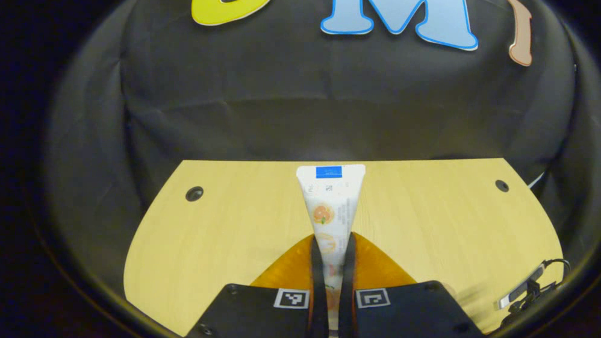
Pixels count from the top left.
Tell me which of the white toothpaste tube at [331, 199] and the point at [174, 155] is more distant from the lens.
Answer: the point at [174, 155]
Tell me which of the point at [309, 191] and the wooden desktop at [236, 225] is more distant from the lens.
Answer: the wooden desktop at [236, 225]
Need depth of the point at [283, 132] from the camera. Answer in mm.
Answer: about 555mm
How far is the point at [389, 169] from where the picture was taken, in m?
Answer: about 0.492m
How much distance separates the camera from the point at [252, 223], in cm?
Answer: about 40.6cm
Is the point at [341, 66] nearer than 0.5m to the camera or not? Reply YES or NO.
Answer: YES
